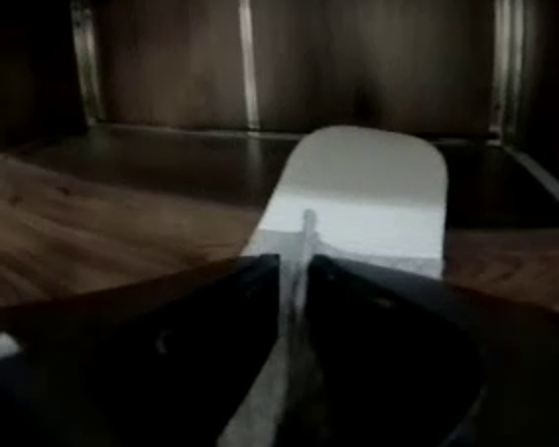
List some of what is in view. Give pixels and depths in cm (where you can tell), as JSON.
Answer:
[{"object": "slipper", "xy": [359, 193]}, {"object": "shelf", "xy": [62, 215]}, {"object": "back wall", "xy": [359, 46], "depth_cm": 32.4}]

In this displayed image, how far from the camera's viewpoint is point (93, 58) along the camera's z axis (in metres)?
0.46

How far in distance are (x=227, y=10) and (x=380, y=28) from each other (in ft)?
0.73

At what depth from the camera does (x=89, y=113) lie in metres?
0.52

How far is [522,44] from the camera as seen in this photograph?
25.1 centimetres

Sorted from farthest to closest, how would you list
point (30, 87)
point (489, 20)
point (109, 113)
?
point (109, 113), point (30, 87), point (489, 20)

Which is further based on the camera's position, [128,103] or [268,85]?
[128,103]

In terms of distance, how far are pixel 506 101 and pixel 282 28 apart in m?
0.32

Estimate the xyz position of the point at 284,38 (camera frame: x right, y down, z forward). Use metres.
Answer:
(0.005, -0.246, 0.345)

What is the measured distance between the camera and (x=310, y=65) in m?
0.36

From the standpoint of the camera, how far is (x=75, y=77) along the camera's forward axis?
47.2cm

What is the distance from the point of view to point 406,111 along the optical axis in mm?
356

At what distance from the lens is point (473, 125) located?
0.34 meters

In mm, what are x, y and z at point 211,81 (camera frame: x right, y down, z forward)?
(-109, -211, 413)

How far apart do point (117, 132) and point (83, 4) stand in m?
0.27

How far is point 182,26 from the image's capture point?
376mm

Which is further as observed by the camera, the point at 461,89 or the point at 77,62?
the point at 77,62

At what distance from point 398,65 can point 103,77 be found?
0.53 meters
